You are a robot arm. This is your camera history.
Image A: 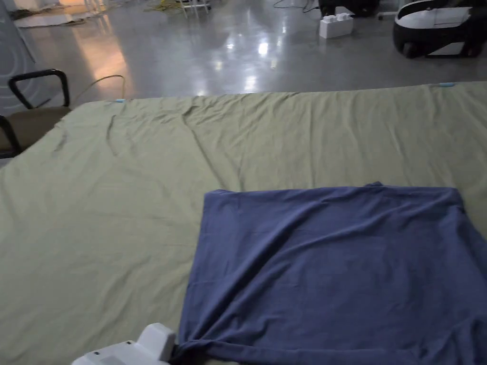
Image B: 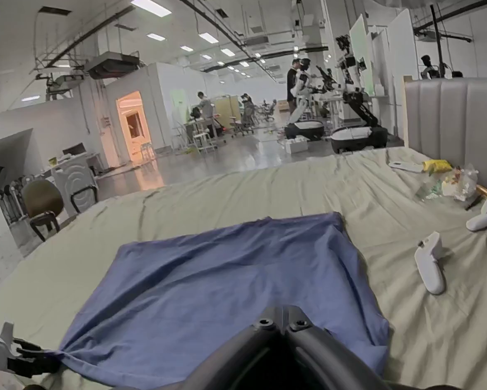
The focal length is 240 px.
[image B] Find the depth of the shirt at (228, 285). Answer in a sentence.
The distance between the lens and the shirt at (228, 285) is 443 mm.

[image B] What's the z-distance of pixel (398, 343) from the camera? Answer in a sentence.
Measured from the camera, pixel (398, 343) is 227 mm away.

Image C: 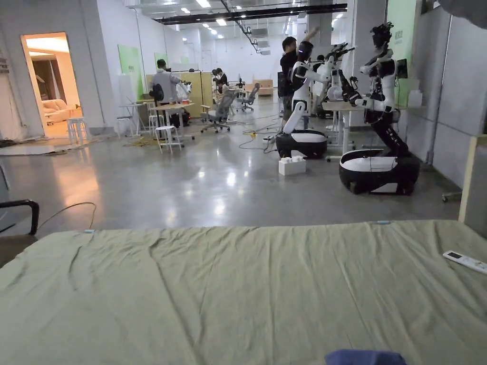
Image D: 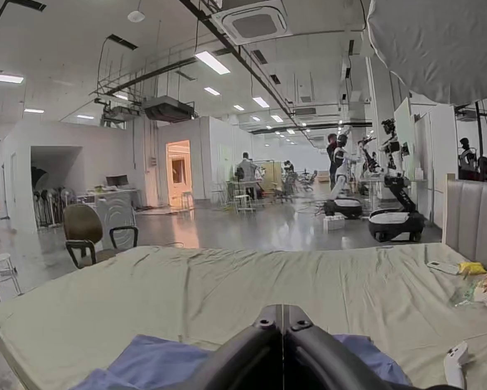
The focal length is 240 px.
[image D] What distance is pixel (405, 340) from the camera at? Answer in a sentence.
The distance from the camera to pixel (405, 340) is 402 mm.

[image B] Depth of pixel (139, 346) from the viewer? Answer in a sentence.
The range from the camera to pixel (139, 346) is 335 mm.

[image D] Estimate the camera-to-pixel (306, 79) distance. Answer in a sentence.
Relative to the camera, pixel (306, 79) sits at a depth of 7880 mm.

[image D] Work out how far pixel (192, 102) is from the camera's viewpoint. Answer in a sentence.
Pixel (192, 102) appears at a camera distance of 8184 mm.

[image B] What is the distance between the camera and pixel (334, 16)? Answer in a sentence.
Pixel (334, 16) lies at roughly 4609 mm from the camera.

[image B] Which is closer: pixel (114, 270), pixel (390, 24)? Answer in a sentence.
Between pixel (114, 270) and pixel (390, 24), the lens is nearest to pixel (114, 270).

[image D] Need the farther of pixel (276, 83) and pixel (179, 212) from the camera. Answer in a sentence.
Between pixel (276, 83) and pixel (179, 212), the greater distance from the camera belongs to pixel (276, 83).

